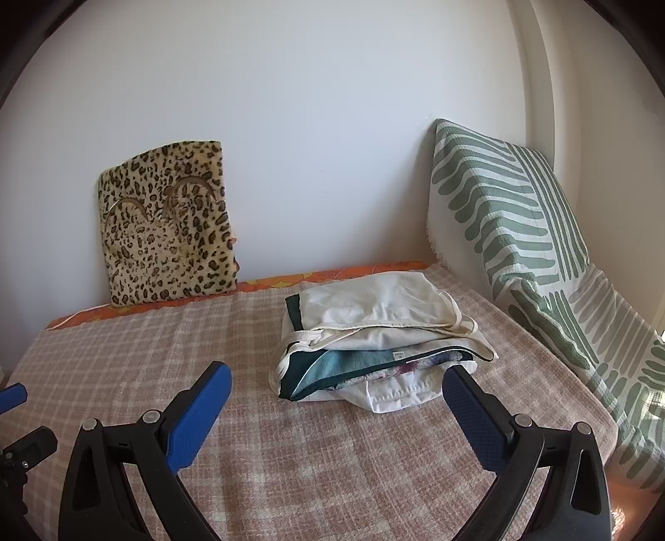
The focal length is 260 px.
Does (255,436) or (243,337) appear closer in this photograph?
(255,436)

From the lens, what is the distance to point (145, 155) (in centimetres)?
41.2

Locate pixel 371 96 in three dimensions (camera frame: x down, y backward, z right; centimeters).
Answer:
(-51.0, -54.5, 9.7)

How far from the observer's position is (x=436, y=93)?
0.58m

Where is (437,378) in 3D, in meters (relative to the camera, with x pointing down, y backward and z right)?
(0.111, -0.278, 0.122)

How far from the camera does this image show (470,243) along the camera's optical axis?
1.896 ft

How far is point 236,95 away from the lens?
17.69 inches

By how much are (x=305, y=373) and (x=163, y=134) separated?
61.3 centimetres

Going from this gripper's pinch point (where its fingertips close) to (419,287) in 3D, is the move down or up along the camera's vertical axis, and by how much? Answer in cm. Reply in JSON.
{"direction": "up", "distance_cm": 3.6}

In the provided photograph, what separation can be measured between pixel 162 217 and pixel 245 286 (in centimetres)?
26.1

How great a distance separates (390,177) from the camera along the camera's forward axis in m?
0.65

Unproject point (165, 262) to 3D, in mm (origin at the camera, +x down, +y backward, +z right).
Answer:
(-56, -488, -385)

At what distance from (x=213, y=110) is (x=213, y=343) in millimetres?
521

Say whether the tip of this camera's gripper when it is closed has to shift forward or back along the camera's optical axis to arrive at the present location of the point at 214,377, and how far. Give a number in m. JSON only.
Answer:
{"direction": "back", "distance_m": 0.040}

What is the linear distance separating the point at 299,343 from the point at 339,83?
2.082 feet

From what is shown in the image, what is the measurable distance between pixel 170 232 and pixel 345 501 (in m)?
0.59

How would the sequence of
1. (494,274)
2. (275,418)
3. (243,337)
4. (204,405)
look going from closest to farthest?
(204,405) → (275,418) → (243,337) → (494,274)

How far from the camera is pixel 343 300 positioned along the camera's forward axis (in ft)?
1.18

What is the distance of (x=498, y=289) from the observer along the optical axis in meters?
0.48

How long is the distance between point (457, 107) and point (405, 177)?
1.130ft

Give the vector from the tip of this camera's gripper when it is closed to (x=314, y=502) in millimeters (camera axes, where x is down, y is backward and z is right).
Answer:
(157, -40, -20)

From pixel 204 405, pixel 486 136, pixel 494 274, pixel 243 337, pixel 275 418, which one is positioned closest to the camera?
pixel 204 405

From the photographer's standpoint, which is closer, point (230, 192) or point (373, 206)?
point (230, 192)

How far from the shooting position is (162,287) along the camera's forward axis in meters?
0.49

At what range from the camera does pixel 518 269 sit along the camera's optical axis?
1.523ft

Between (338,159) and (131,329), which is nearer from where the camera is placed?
(131,329)

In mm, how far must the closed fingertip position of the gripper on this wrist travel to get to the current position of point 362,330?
183
